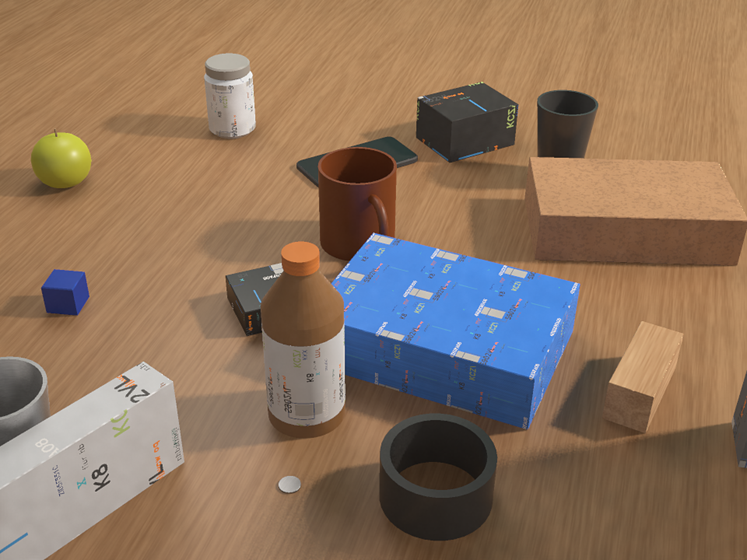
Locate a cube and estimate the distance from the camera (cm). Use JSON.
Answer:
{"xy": [65, 292], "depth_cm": 97.3}

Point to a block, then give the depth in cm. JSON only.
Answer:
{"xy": [642, 376], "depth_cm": 85.6}

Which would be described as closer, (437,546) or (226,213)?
(437,546)

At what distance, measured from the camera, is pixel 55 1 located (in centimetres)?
173.1

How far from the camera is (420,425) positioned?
0.801 meters

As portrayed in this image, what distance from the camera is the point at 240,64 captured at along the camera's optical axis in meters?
1.263

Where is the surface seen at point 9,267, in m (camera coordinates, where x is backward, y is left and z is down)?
(-1.059, 0.390, -0.014)

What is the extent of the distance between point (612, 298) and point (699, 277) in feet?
0.353

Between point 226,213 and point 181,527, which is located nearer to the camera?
point 181,527

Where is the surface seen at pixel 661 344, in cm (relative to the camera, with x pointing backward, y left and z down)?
(-89.3, -26.0, 5.8)

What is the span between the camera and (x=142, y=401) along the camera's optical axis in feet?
2.479

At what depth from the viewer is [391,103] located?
1.401 m

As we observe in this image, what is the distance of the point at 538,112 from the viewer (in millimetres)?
1171

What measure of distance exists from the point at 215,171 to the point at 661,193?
1.758 ft

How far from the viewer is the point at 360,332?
881 millimetres

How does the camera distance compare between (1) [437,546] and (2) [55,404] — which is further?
(2) [55,404]

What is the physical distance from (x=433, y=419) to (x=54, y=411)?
0.339 meters

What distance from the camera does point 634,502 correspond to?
0.794m

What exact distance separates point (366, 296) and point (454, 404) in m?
0.130
